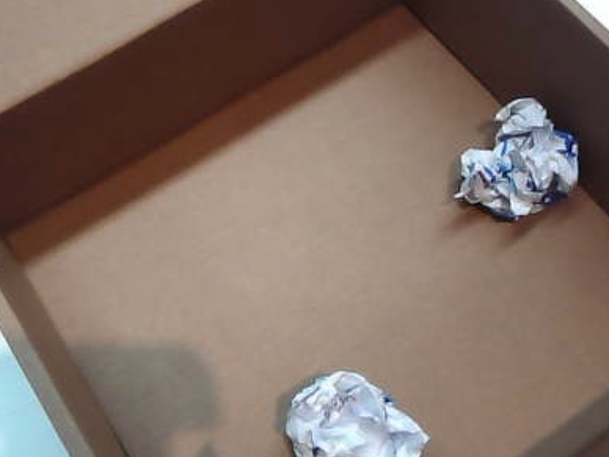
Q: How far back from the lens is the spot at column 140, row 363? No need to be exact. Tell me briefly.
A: Close to 25 centimeters.
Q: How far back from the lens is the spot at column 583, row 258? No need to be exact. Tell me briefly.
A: Close to 27 centimeters.
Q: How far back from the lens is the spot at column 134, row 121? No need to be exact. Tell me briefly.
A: Close to 26 centimeters.
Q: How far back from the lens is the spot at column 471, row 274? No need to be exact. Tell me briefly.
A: Close to 27 centimeters.
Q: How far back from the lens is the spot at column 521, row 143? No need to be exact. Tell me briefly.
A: Close to 26 centimeters.
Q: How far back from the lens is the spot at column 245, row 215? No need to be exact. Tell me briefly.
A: Close to 27 centimeters.
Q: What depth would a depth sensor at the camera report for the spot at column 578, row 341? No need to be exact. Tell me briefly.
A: Looks like 26 centimeters.
